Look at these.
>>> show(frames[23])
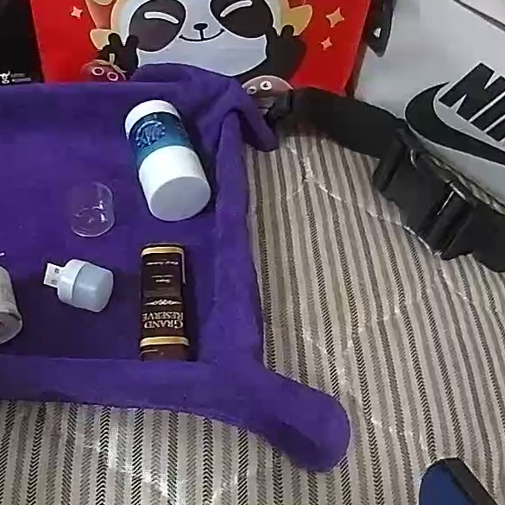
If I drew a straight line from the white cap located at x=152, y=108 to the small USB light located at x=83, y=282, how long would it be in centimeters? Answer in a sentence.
A straight line from the white cap located at x=152, y=108 to the small USB light located at x=83, y=282 would be 12.6 centimeters long.
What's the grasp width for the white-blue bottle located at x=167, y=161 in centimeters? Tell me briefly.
The white-blue bottle located at x=167, y=161 is roughly 3.4 centimeters across.
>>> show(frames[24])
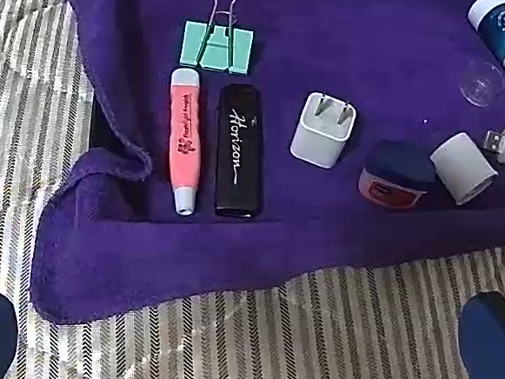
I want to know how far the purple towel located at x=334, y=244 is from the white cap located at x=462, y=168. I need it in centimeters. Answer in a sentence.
Taking depth into account, the purple towel located at x=334, y=244 and the white cap located at x=462, y=168 are 9.4 centimeters apart.
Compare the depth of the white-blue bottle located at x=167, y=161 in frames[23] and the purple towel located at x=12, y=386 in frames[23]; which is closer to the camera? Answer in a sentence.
Of the two, the white-blue bottle located at x=167, y=161 in frames[23] and the purple towel located at x=12, y=386 in frames[23], the one nearest the camera is the purple towel.
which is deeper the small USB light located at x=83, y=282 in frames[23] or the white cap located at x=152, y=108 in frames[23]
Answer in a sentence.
Depth comparison of the small USB light located at x=83, y=282 in frames[23] and the white cap located at x=152, y=108 in frames[23]: the farther is the white cap.
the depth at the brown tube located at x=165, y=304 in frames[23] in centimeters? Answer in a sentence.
The brown tube located at x=165, y=304 in frames[23] has a depth from the camera of 26.4 centimeters.
